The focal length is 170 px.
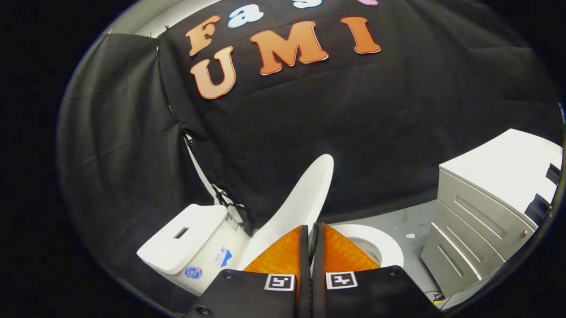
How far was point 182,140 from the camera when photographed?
1147 mm

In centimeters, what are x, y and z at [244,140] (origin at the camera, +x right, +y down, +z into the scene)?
(-24.3, -12.8, 107.1)

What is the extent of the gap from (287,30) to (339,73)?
0.440m

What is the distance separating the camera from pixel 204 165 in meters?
1.287

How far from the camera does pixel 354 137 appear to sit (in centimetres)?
91.0

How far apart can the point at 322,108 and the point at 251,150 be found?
521mm

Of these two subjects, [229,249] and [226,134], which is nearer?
[229,249]

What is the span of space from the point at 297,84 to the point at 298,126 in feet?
0.878

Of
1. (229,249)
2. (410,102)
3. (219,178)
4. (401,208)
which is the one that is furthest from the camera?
(219,178)

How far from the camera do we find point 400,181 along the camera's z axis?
3.115ft

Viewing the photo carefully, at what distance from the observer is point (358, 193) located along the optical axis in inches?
41.48

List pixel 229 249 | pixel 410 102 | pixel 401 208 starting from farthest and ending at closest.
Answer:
pixel 401 208 → pixel 410 102 → pixel 229 249

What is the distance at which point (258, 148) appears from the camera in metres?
1.070

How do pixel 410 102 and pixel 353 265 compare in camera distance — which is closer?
pixel 353 265

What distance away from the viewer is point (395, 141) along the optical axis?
862 millimetres

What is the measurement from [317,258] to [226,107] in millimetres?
1080

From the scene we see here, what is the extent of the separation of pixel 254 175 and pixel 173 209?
65.6 centimetres

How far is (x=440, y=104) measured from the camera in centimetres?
68.3

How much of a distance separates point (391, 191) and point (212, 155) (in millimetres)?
1323

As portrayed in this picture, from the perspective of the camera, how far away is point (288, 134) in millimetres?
989

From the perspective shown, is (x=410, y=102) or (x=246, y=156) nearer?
(x=410, y=102)

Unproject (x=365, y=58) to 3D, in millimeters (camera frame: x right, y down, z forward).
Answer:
(428, -633, 710)

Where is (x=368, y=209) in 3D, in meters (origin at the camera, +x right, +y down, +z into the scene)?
(0.585, 0.423, 1.075)
